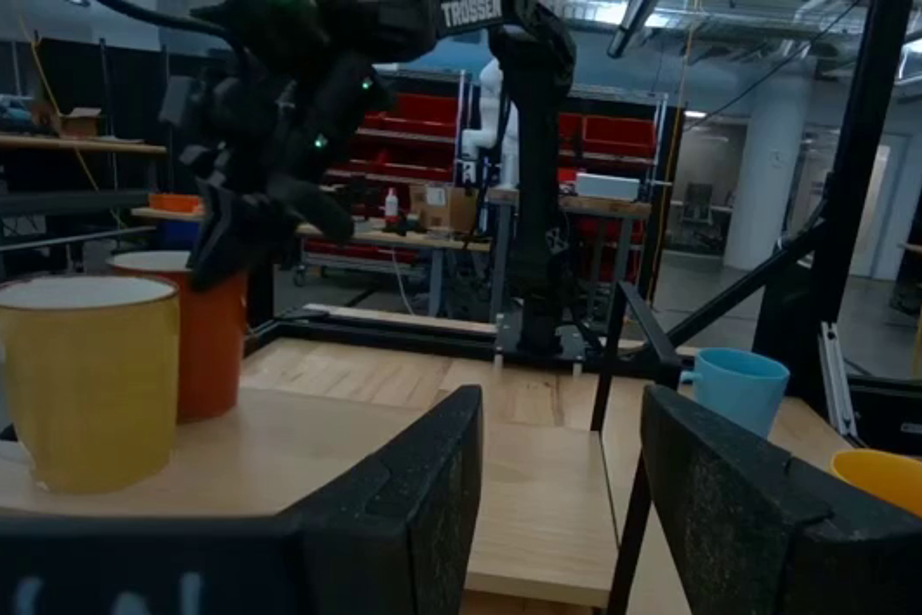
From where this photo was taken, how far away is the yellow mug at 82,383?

Close to 31.0 cm.

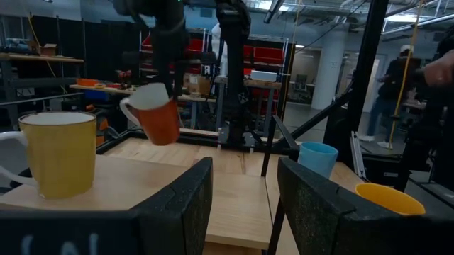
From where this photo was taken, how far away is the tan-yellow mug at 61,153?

Close to 31.8 cm.

